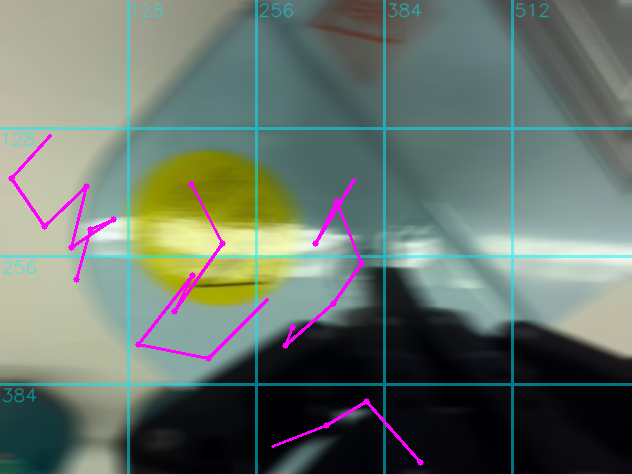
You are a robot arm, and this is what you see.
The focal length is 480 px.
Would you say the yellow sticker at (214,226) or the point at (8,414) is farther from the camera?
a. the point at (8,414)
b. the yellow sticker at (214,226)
a.
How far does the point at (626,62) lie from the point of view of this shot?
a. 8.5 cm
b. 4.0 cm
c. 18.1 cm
c.
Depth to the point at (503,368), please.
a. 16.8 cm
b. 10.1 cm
b.
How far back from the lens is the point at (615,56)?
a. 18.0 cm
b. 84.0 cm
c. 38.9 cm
a.
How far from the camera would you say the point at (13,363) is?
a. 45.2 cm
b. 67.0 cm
a.
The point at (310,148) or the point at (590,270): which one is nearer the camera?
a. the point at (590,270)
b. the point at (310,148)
b.
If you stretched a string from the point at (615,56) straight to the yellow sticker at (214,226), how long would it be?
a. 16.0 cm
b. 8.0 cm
a.
